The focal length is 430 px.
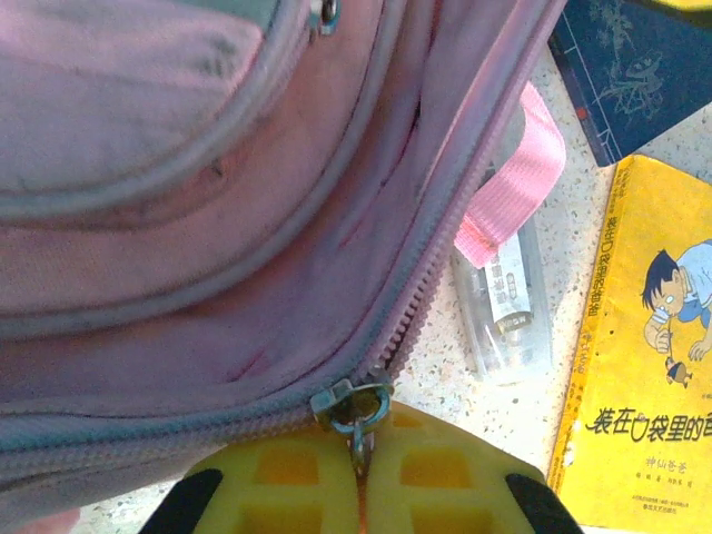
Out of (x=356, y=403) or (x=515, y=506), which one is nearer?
(x=515, y=506)

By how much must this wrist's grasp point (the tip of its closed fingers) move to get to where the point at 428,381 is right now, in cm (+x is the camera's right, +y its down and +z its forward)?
(3.5, 2.2, 12.1)

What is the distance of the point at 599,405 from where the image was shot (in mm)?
239

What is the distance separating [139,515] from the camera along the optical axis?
169 millimetres

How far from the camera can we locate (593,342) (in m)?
0.239

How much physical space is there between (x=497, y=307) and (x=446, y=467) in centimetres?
14.9

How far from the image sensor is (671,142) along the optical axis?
10.80 inches

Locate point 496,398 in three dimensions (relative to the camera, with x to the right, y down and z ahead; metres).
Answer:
(0.075, 0.070, 0.229)

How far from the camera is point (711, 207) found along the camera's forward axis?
262mm

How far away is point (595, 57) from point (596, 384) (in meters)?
0.181

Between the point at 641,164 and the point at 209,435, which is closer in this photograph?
the point at 209,435

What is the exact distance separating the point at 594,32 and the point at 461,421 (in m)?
0.222

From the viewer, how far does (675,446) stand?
25.7 centimetres

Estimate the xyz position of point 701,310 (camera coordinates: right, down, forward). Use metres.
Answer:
(0.212, 0.027, 0.263)

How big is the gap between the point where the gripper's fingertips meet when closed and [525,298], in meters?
0.144

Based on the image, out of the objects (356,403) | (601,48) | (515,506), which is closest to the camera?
(515,506)

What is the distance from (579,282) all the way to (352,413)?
0.215 meters

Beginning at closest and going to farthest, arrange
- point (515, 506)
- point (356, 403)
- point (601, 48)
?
point (515, 506)
point (356, 403)
point (601, 48)

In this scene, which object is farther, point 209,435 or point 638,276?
point 638,276

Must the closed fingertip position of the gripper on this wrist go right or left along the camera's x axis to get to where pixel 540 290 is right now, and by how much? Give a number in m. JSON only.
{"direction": "right", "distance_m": 0.090}

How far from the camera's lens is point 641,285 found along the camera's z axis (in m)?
0.249

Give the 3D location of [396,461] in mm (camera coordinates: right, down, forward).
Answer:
(6, 30, 67)

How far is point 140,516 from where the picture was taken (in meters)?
0.170

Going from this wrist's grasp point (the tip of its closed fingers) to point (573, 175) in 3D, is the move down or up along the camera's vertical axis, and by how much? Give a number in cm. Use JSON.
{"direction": "up", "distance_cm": 8.6}

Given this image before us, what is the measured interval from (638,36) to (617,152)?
67 mm

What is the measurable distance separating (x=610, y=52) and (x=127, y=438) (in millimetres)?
288

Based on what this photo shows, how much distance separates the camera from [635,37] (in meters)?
0.244
